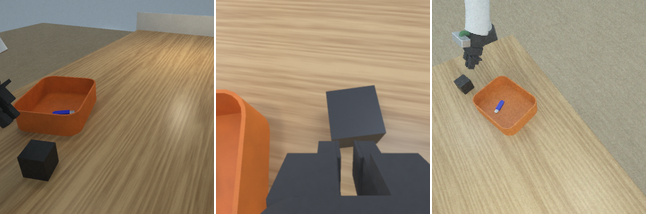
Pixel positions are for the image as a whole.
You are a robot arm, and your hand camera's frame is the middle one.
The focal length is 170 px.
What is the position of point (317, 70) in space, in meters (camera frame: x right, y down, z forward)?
(-0.007, -0.048, 0.225)

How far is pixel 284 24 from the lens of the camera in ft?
0.874

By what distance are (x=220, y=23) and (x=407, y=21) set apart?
11.39 inches

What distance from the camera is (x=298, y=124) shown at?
19.9 cm

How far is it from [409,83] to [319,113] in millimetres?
114

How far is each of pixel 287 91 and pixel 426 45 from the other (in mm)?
192

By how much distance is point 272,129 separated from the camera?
200 mm

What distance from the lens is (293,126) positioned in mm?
198

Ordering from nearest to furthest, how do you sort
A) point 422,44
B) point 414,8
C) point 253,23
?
point 422,44 → point 414,8 → point 253,23

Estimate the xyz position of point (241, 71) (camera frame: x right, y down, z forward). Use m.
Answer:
(-0.112, -0.049, 0.239)

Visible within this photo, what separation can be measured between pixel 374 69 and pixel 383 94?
37 mm

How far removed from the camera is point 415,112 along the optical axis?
18.8cm

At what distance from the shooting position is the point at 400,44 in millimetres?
227

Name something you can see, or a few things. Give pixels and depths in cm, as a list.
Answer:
- block (355, 115): 14.7 cm

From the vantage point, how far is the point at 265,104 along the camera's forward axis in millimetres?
213

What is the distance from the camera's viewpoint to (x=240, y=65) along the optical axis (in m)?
0.243

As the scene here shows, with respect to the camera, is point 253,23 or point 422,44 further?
point 253,23

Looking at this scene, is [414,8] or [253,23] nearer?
[414,8]
